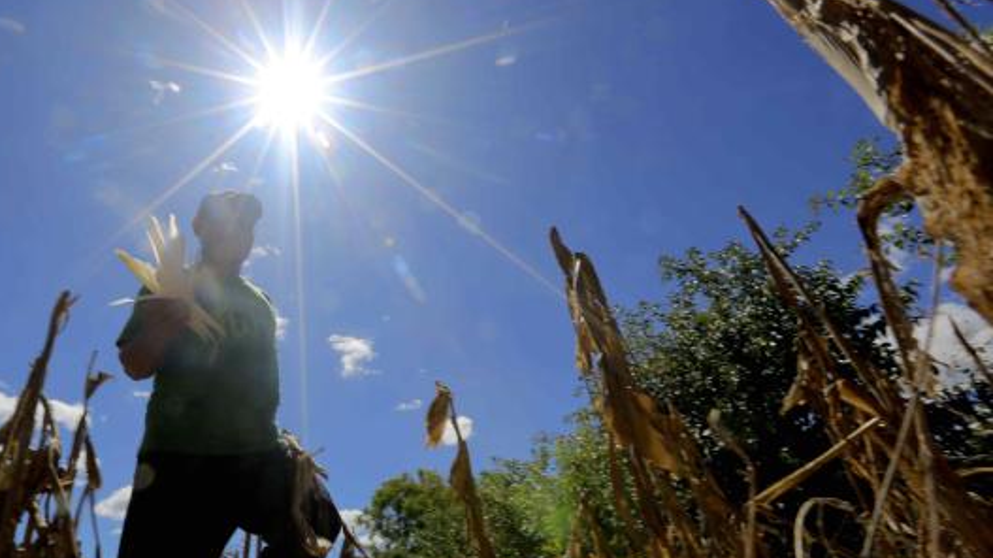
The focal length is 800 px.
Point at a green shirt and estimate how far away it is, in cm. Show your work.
Location: (215, 377)
Edge pixels: (193, 453), (245, 279)
Size in pixels = √((245 - 193)² + (453 - 279)²) = 182 px
Real size ≈ 49.9 cm
Distance = focal length × real size / size in pixels = 800 × 49.9 / 182 = 219.3 cm
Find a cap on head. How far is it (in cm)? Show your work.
Location: (227, 210)
Edge pixels: (193, 219), (260, 204)
Size in pixels = √((260 - 193)² + (219 - 204)²) = 69 px
Real size ≈ 21.8 cm
Distance = focal length × real size / size in pixels = 800 × 21.8 / 69 = 252.8 cm
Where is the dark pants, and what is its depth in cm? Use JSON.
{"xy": [193, 549], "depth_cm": 197.8}
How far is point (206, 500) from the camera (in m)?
2.040
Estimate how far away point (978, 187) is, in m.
0.784
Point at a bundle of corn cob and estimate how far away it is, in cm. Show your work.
Location: (172, 276)
Edge pixels: (149, 215), (211, 342)
Size in pixels = √((211 - 149)² + (342 - 215)²) = 141 px
Real size ≈ 26.7 cm
Distance = focal length × real size / size in pixels = 800 × 26.7 / 141 = 151.5 cm
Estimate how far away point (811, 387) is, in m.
1.320
